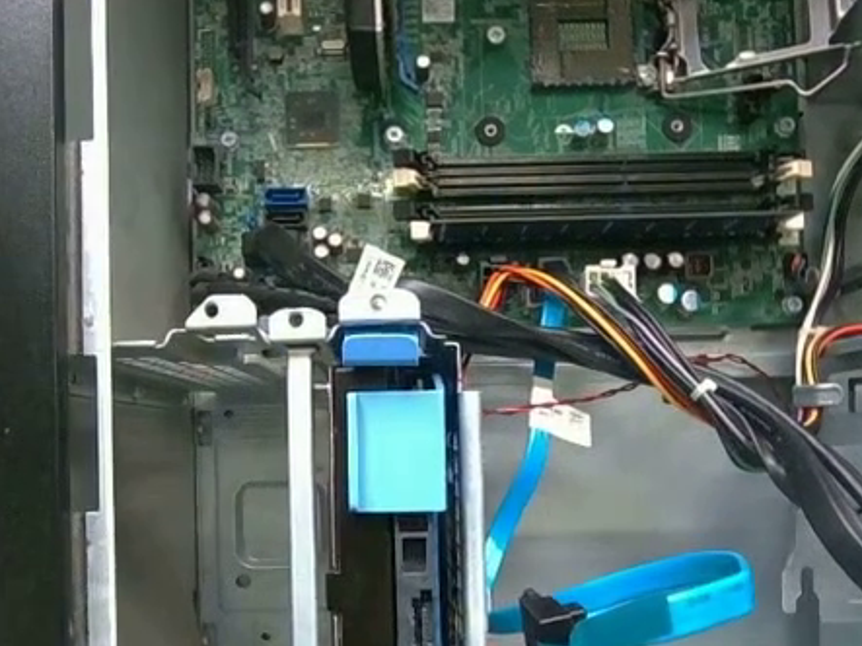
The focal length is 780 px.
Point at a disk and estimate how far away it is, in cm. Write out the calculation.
Location: (397, 452)
Edges: (395, 389), (398, 515)
Apparent size = √((398 - 395)² + (515 - 389)²) = 126 px
True size ≈ 2.7 cm
Distance from the camera = focal length × true size / apparent size = 780 × 2.7 / 126 = 16.7 cm
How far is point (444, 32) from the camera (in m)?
0.310
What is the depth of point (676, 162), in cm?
30.1
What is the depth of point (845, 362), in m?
0.272
